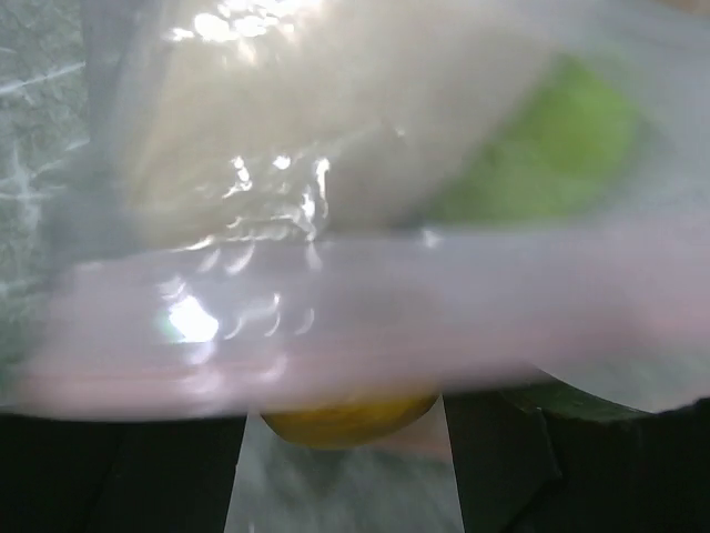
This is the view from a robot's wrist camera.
Question: How far does point 340,443 lie from the point of view of this shot? No need to be exact. Answer in a sentence.
Answer: Measured from the camera, point 340,443 is 12 cm away.

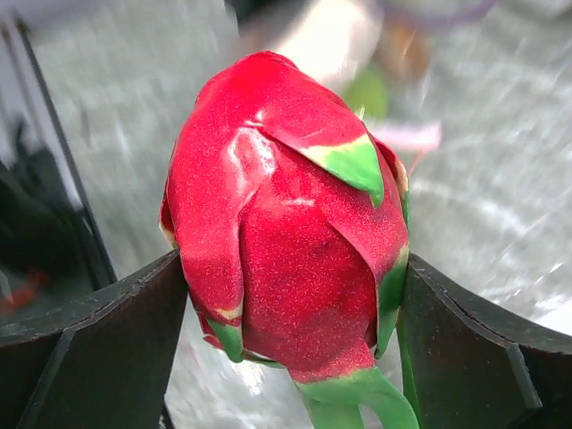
Question: How far does point 415,229 lie from the point of view of this shot? No need to be exact. Answer in a sentence.
Answer: Measured from the camera, point 415,229 is 32 cm away.

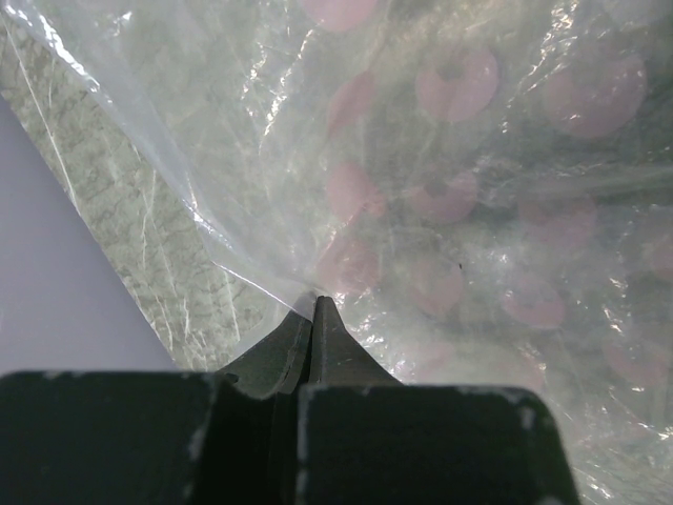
Question: How far does point 37,307 lie from the point of view of this shot? No need to be exact. Answer in a sentence.
Answer: Measured from the camera, point 37,307 is 30 cm away.

